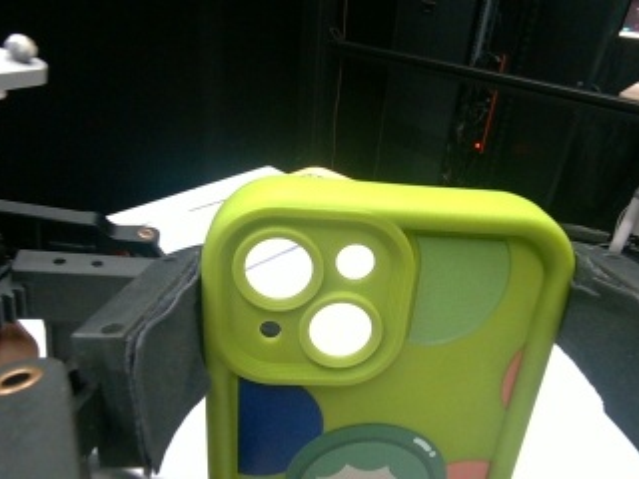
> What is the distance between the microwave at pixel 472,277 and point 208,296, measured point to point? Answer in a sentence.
I don't see any microwave in this image.
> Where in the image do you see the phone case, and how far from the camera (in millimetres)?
382,340, 86 millimetres
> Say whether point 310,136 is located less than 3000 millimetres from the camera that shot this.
yes
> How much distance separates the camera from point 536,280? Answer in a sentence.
Point 536,280 is at a depth of 83 millimetres.
